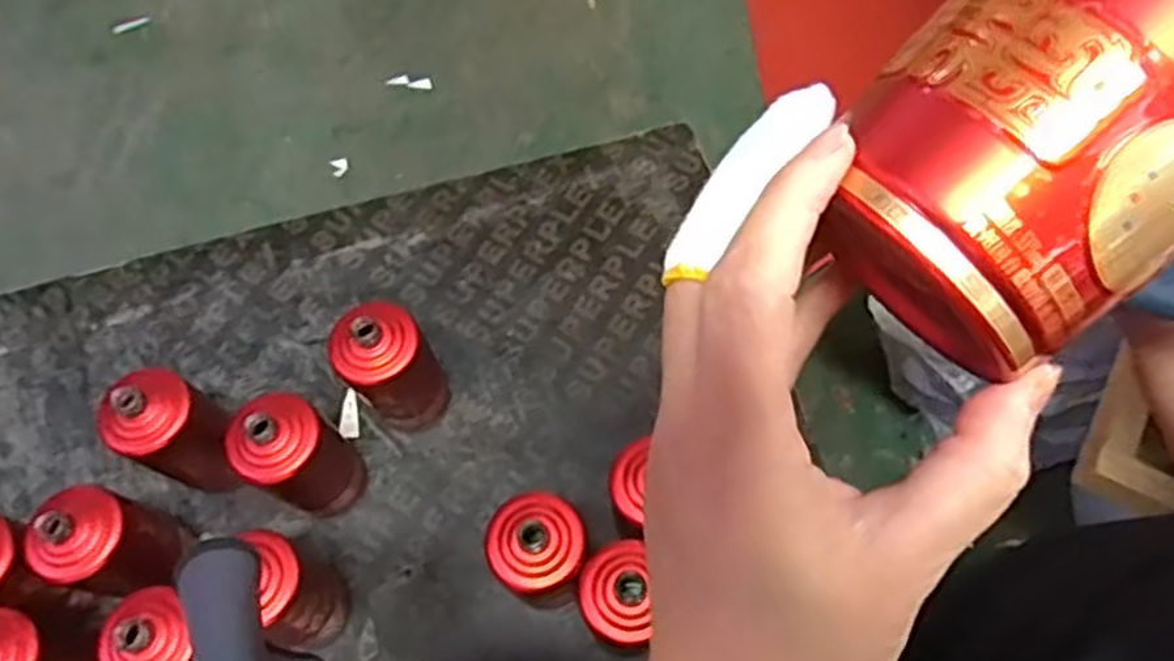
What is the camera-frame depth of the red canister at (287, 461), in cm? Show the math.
Opposite edges: (244, 404), (351, 506)
Physical size parallel to the image plane ≈ 13.8 cm
Size in the image = √((351 - 244)² + (506 - 404)²) = 148 px
Focal length ≈ 870 px
Distance = focal length × physical size / size in the image = 870 × 13.8 / 148 = 81.1 cm
